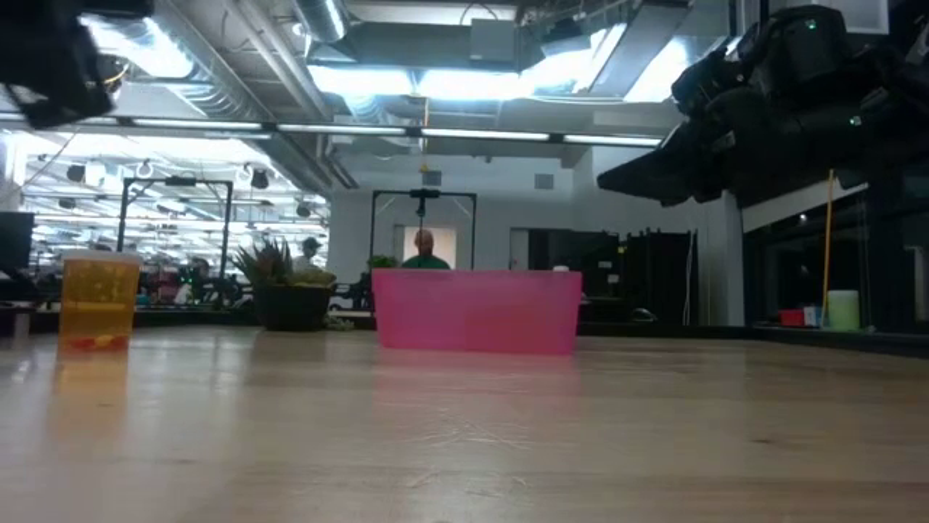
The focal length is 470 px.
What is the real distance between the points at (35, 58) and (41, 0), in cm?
3.5
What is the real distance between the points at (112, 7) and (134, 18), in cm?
1.9
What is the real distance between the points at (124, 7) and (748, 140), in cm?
43.7
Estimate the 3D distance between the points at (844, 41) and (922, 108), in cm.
8.3
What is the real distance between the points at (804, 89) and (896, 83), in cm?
5.7
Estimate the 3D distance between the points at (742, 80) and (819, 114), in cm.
7.1
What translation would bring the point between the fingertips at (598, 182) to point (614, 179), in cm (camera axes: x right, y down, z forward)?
1.1, -0.1, -1.0
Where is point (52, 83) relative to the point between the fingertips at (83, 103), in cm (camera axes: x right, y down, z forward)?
-1.0, -0.8, -0.9
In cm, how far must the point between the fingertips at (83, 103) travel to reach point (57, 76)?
1.7
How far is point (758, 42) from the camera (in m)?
0.407
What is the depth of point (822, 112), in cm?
37.4
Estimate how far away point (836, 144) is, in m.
0.374
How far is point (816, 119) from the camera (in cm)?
37.3
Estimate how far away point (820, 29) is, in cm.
37.9
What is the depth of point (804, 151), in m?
0.376
